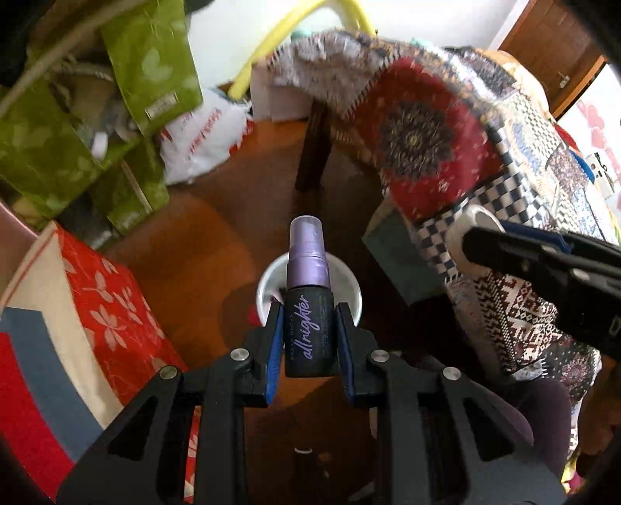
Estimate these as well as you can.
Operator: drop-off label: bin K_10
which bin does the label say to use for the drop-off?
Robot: the label says bin K_10.
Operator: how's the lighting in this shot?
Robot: dim and uneven, brighter near the top
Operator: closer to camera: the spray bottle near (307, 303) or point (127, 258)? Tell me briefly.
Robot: It looks like the spray bottle near (307, 303) is nearer.
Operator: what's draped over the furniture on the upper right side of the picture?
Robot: it's a patchwork-patterned cloth with red, black and white sections.
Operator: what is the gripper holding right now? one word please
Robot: bottle
